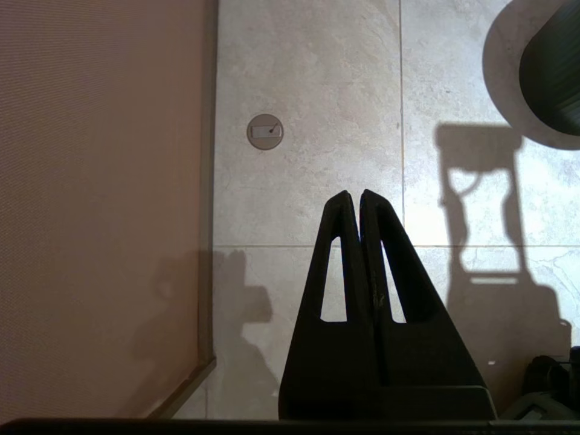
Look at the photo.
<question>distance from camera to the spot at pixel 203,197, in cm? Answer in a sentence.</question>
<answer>That's 59.6 centimeters.</answer>
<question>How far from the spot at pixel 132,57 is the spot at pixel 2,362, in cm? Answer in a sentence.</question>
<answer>I'd say 28.9 centimeters.</answer>
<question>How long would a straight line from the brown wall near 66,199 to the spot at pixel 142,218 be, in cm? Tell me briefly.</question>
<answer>Around 11.5 centimeters.</answer>
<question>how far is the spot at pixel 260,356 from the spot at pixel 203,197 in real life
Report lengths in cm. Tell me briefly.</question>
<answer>26.0 centimeters or so.</answer>
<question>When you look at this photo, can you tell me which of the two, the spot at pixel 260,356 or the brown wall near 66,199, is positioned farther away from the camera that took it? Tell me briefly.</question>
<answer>The spot at pixel 260,356, by depth.</answer>
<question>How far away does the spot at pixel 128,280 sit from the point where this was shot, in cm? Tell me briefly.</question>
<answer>About 40.0 centimeters.</answer>
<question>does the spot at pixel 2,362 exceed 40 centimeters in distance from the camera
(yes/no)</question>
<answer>No</answer>
